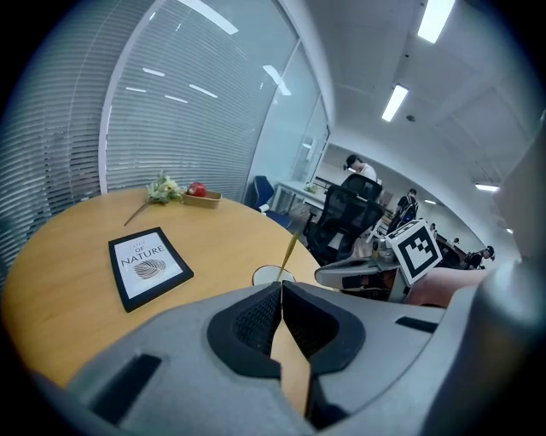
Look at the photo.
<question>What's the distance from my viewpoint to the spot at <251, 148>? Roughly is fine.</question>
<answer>about 107 cm</answer>
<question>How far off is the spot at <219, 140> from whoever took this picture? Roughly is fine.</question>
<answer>about 77 cm</answer>
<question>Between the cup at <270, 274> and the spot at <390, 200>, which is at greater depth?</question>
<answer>the spot at <390, 200></answer>
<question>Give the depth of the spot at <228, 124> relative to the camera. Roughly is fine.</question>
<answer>about 75 cm</answer>
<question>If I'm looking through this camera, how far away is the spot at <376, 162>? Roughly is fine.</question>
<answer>about 300 cm</answer>
